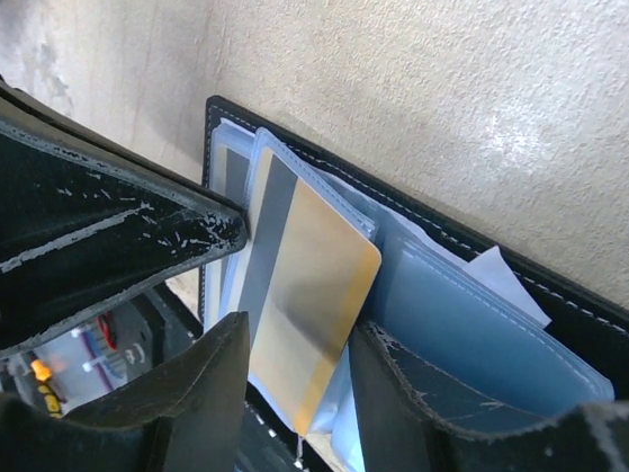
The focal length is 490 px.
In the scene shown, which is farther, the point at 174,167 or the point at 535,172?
the point at 174,167

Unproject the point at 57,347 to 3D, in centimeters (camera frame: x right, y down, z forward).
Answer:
(-27.9, 12.1, 52.0)

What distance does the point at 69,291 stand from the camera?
0.445 ft

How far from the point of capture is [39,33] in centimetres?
28.1

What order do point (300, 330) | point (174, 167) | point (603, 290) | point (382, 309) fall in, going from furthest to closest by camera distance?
1. point (174, 167)
2. point (300, 330)
3. point (382, 309)
4. point (603, 290)

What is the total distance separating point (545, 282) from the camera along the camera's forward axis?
3.89 inches

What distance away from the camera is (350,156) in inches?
5.28

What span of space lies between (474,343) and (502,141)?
0.044 metres

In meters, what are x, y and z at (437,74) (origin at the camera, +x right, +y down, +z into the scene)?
(0.027, -0.035, 0.107)

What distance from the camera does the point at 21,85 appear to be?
0.343 metres

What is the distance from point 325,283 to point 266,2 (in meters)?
0.082

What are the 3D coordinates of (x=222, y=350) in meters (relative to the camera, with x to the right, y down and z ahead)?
(-0.020, 0.025, 0.104)

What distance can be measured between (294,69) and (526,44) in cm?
6.6

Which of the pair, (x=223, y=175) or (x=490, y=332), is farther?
(x=223, y=175)

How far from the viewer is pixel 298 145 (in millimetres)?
144

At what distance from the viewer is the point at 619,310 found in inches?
3.64

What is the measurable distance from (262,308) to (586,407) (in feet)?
0.467

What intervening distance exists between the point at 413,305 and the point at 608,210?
0.157ft

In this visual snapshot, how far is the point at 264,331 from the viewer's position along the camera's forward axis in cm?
17.4

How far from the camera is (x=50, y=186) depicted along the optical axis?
12.4 centimetres

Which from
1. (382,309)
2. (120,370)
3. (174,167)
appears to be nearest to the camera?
(382,309)

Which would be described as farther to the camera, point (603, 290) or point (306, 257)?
point (306, 257)
